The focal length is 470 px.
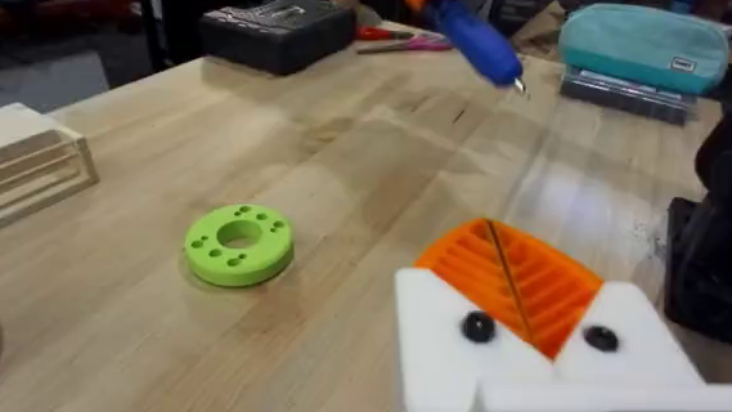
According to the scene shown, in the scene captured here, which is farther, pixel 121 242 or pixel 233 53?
pixel 233 53

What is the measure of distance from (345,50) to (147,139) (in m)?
0.418

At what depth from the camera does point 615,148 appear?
629mm

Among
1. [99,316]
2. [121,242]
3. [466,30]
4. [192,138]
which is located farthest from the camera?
[192,138]

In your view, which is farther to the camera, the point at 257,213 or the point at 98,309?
the point at 257,213

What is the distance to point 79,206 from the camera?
0.447m

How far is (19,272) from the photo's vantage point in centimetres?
37.5

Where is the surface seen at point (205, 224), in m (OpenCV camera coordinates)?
(-0.138, 0.016, 0.406)

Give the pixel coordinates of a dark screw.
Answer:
(477, 327)

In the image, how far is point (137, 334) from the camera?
1.104ft

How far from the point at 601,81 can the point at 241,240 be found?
63.0 centimetres

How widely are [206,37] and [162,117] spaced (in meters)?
0.223

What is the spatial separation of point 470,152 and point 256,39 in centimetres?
36.7

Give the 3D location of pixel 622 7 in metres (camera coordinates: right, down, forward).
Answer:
(0.424, -0.329, 0.775)

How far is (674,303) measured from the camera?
38.6cm

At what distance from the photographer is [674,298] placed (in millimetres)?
390

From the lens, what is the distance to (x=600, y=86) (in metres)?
0.734

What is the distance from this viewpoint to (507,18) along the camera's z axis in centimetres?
189.7
